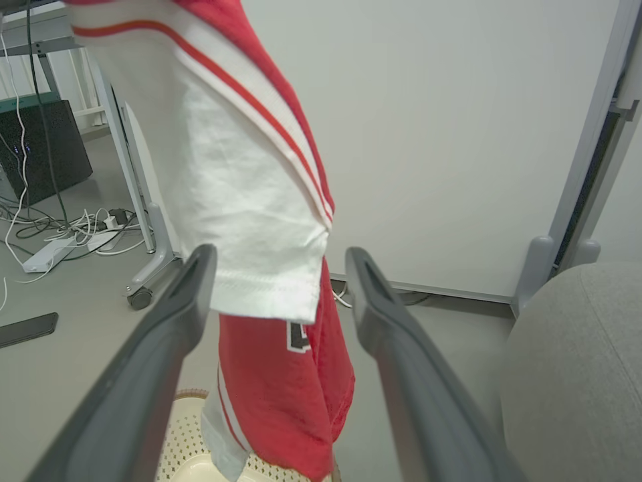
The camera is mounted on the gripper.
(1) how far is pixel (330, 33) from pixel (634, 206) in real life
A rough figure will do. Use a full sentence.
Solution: distance from pixel (634, 206) to pixel (330, 33) is roughly 63 centimeters
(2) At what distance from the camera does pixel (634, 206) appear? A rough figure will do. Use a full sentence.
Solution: In camera coordinates, pixel (634, 206) has a depth of 62 centimeters.
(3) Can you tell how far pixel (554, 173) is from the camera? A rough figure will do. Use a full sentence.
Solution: The distance between the lens and pixel (554, 173) is 63 centimeters.
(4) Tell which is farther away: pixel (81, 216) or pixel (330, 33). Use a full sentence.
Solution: From the camera's viewpoint, the farther of pixel (81, 216) and pixel (330, 33) is pixel (81, 216).
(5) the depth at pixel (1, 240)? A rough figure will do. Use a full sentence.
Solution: Pixel (1, 240) has a depth from the camera of 121 centimeters.
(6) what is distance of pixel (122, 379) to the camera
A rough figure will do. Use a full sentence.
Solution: Pixel (122, 379) appears at a camera distance of 6 centimeters.
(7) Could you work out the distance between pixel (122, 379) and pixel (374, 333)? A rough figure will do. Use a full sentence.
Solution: Between pixel (122, 379) and pixel (374, 333), the distance is 6 centimeters.
